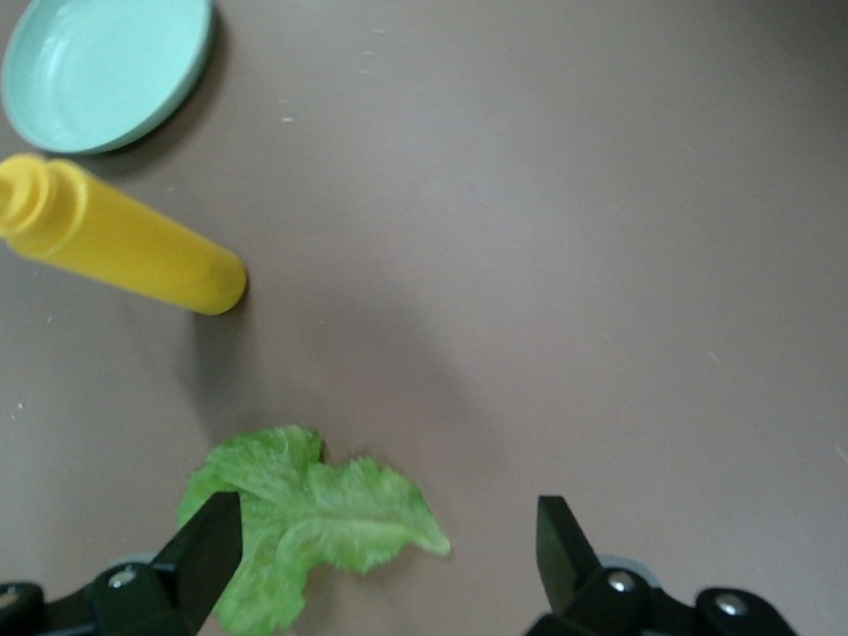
How far from the tips of my gripper is the lettuce leaf located at column 312, row 524? Answer in centimeters. Digits only.

15.0

How far from the tips of my gripper is the yellow squeeze bottle located at column 126, row 244? Answer in centimeters. Digits only.

19.7

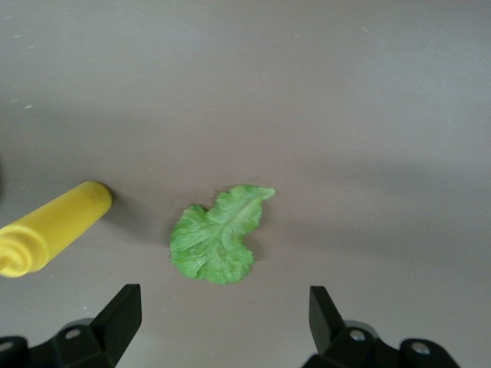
How far from the tips of my gripper is the ruffled green lettuce leaf located at column 217, row 235? Answer in centimeters. Digits only.

22.3

How far from the tips of my gripper is the smooth yellow squeeze bottle located at column 50, row 227? Answer in centimeters. Digits only.

21.0

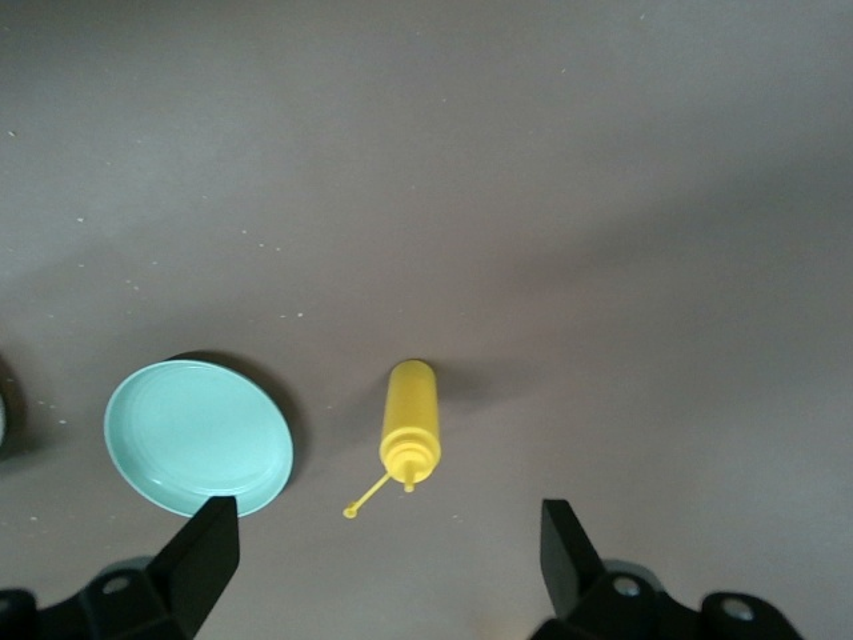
How far from the tips of my gripper is the mustard bottle located at column 409, row 424? Answer in centimeters. Digits only.

25.1

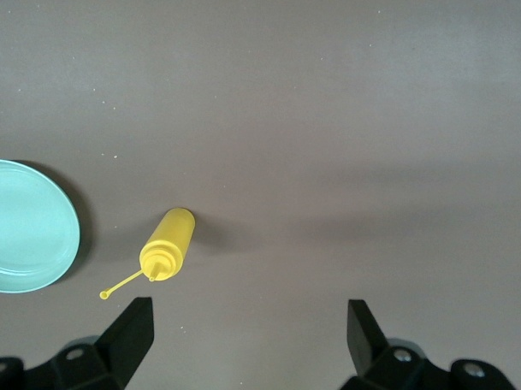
How far from the tips of my gripper is the yellow squeeze bottle located at column 168, row 245? Answer in centimeters. Digits only.

23.9

